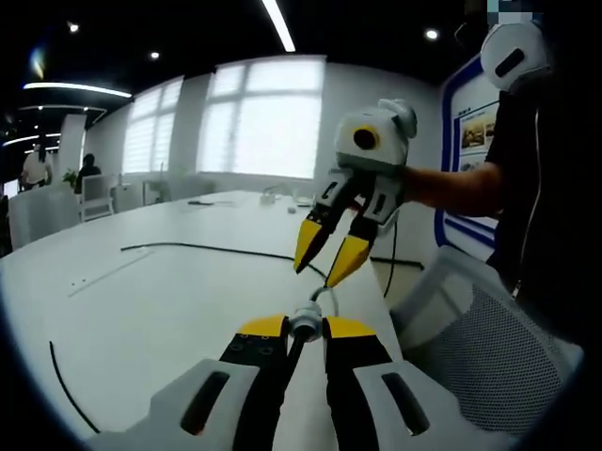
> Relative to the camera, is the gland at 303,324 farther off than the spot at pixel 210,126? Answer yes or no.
No
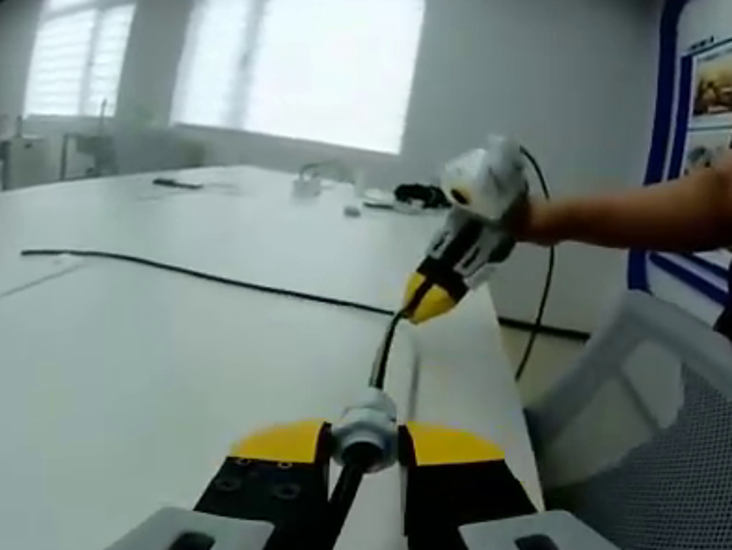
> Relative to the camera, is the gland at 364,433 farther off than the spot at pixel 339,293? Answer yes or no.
No
